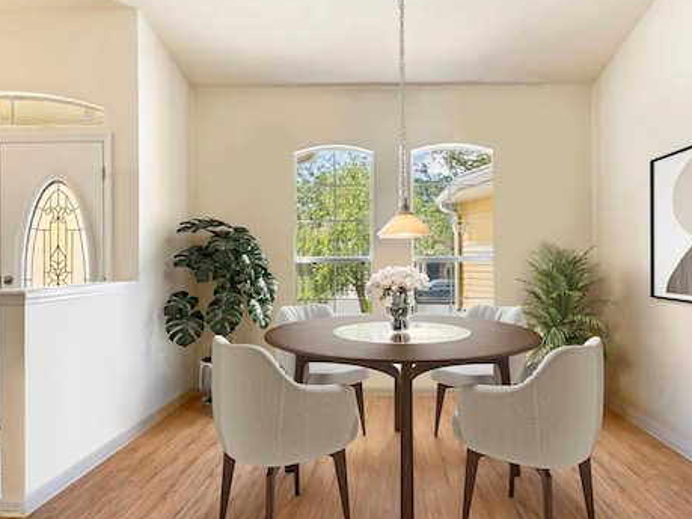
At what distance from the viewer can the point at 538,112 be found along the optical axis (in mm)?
4173

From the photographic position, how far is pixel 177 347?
13.4 ft

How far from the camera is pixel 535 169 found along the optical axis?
13.7ft

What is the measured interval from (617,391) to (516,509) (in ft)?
6.82

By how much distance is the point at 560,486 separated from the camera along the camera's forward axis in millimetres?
2411

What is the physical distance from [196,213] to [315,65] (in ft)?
5.60

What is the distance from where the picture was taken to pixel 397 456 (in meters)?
2.88

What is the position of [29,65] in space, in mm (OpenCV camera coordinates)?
(-2253, -1382, 3585)

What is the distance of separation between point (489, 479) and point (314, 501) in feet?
3.27

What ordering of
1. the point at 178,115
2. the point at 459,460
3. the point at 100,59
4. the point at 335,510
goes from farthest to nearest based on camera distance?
the point at 178,115 > the point at 100,59 > the point at 459,460 > the point at 335,510

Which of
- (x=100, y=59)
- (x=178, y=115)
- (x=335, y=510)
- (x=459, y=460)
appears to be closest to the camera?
(x=335, y=510)

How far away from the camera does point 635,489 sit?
2.34 metres

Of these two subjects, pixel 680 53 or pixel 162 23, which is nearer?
pixel 680 53

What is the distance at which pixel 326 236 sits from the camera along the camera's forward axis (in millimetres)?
4439

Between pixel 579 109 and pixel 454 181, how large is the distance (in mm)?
1290

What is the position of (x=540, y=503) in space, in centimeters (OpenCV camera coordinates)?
(99, 123, 223)

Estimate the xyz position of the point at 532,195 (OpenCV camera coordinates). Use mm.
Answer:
(1721, -584, 4156)

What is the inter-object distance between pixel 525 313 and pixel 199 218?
120 inches

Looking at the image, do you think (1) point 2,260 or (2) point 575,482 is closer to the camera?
(2) point 575,482

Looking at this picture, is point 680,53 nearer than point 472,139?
Yes

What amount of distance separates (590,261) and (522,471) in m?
2.24

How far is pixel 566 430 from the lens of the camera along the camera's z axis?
1772mm

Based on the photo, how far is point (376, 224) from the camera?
4.34 metres
